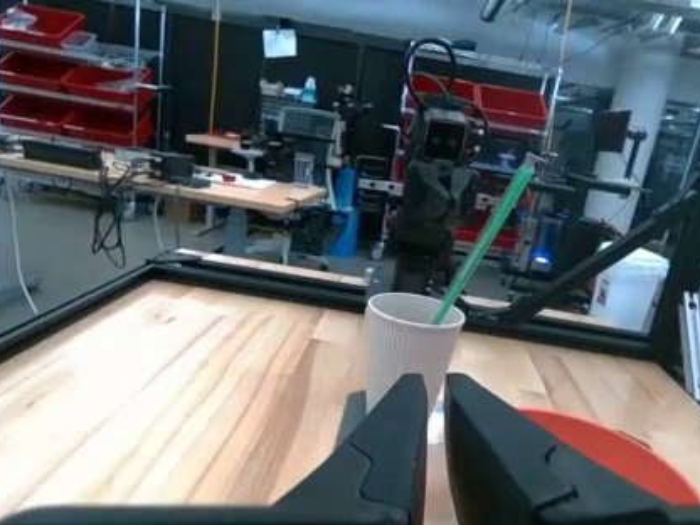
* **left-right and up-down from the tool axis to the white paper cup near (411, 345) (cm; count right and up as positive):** [0.7, -12.3]
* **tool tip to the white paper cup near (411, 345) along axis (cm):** 30.7
